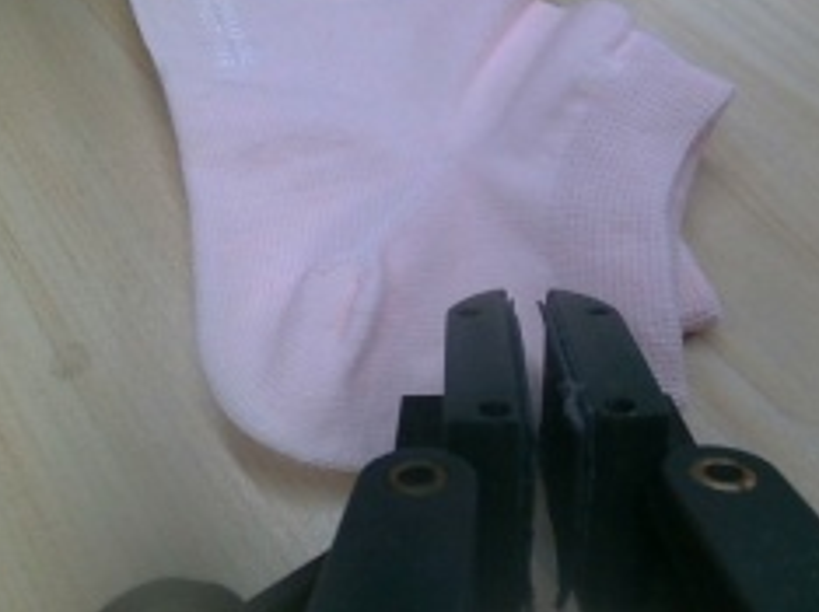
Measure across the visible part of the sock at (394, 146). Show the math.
Physical size ≈ 9.3 cm
Endpoints: (186, 189), (721, 81)
Size in pixels = √((721 − 186)² + (189 − 81)²) = 546 px
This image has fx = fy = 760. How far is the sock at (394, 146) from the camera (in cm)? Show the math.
Depth = focal length × physical size / size in pixels = 760 × 9.3 / 546 = 12.9 cm
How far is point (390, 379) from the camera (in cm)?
10.0
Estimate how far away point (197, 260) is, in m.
0.115
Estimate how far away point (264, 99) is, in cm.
13.6
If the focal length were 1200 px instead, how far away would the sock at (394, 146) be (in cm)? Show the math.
Depth = focal length × physical size / size in pixels = 1200 × 9.3 / 546 = 20.4 cm
